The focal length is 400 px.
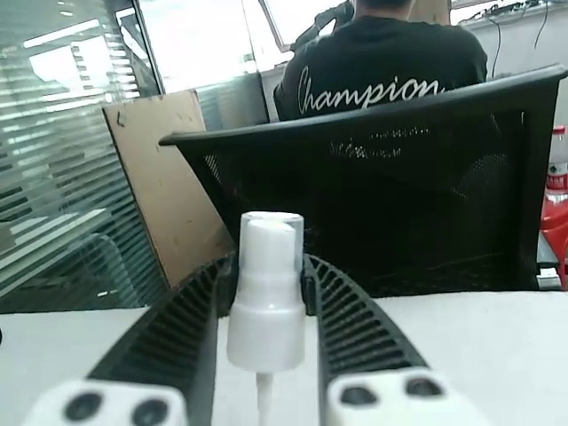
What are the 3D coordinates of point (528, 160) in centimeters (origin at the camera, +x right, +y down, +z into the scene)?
(25.2, -5.6, 42.6)

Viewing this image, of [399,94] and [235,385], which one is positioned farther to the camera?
[399,94]

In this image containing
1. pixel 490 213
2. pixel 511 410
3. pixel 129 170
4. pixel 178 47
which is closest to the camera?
pixel 511 410

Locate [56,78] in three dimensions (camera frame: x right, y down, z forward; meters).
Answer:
(-0.571, -0.329, 0.977)

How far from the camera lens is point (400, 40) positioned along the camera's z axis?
696 mm

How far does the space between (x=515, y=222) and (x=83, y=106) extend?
102.0 cm

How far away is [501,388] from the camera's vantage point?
0.31 metres

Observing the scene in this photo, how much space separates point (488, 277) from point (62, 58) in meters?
1.06

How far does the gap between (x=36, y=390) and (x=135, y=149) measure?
702 mm

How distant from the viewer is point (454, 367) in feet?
1.10

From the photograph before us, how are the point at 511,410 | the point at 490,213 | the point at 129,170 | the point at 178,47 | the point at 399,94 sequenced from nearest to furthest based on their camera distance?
the point at 511,410 → the point at 490,213 → the point at 399,94 → the point at 129,170 → the point at 178,47

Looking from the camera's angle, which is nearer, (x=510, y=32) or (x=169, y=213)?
(x=169, y=213)

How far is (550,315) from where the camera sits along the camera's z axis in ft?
1.21

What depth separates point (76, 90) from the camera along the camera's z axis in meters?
1.02

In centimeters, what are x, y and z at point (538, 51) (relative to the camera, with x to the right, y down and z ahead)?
(103.8, -68.1, 167.8)

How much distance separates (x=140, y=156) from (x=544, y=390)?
96.7 cm

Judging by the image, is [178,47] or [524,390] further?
[178,47]

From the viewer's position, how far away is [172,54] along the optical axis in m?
1.37

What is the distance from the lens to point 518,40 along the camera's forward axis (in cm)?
169.3

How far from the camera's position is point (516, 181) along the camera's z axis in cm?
45.2

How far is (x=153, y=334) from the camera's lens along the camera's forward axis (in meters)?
0.10

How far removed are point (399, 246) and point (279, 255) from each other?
443mm

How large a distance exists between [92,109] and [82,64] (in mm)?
117
